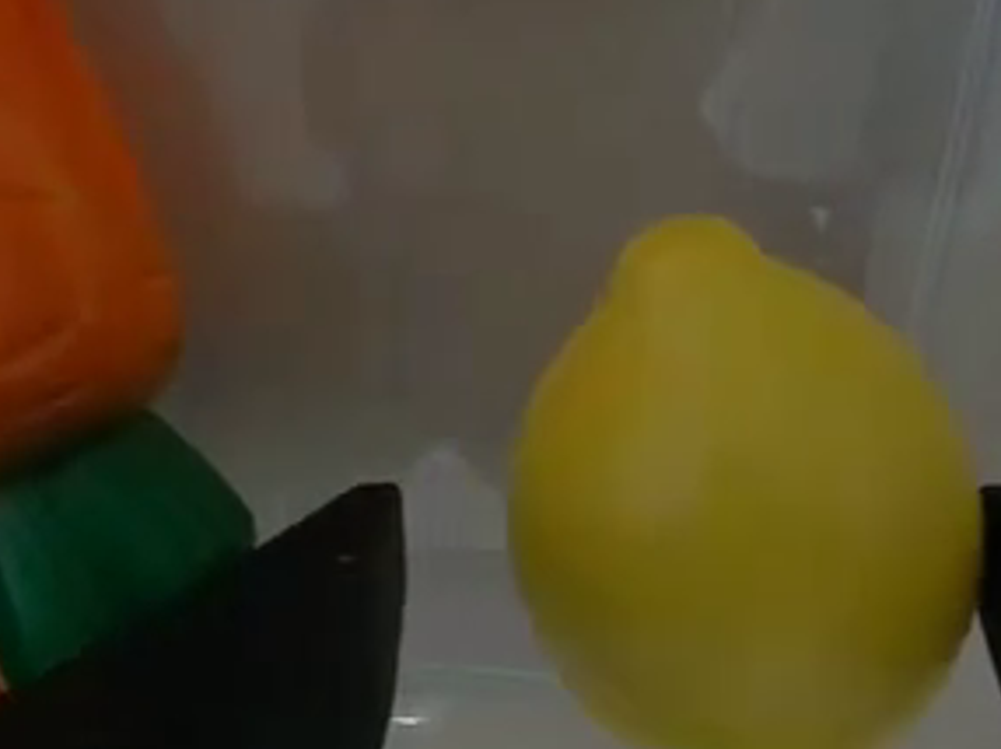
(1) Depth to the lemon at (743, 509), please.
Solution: 0.095 m
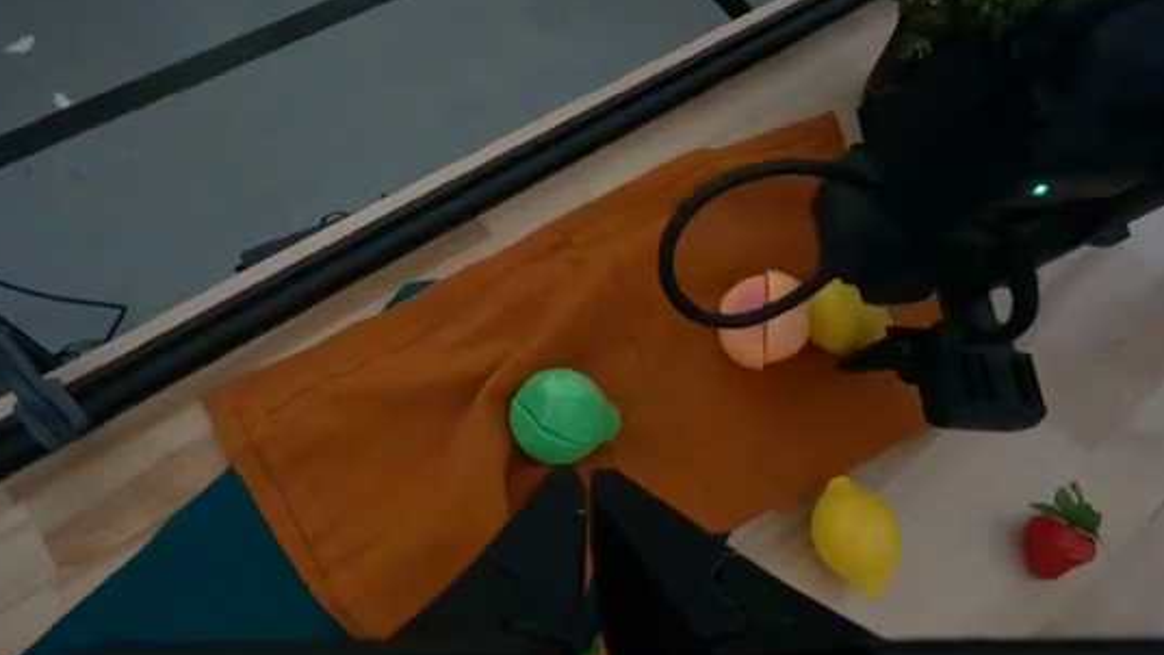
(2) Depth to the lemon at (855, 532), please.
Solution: 0.360 m
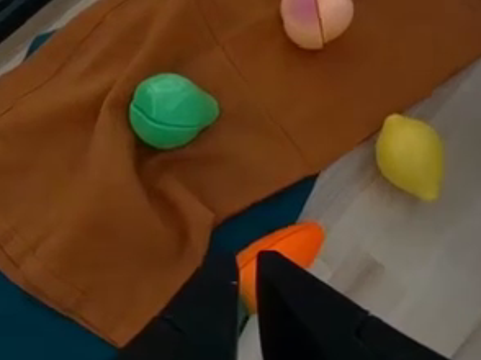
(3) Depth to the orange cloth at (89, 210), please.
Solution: 0.341 m
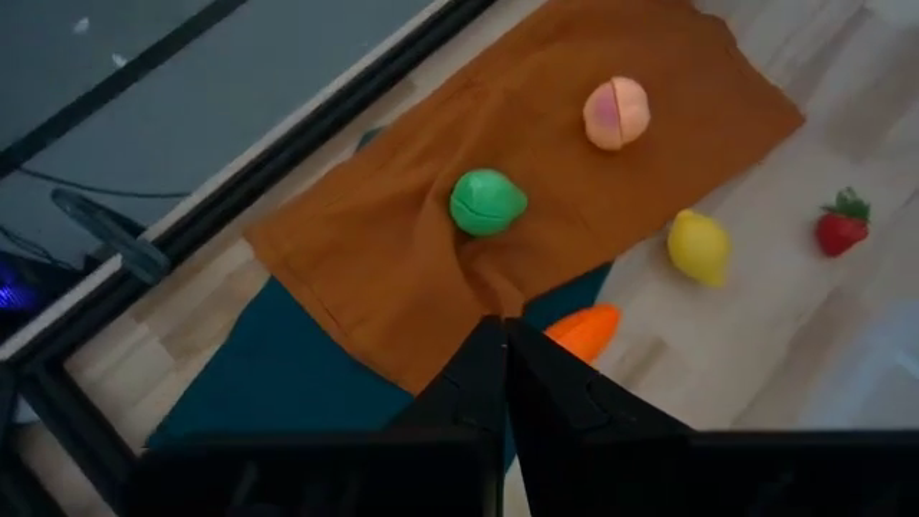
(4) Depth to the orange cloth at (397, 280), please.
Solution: 0.350 m
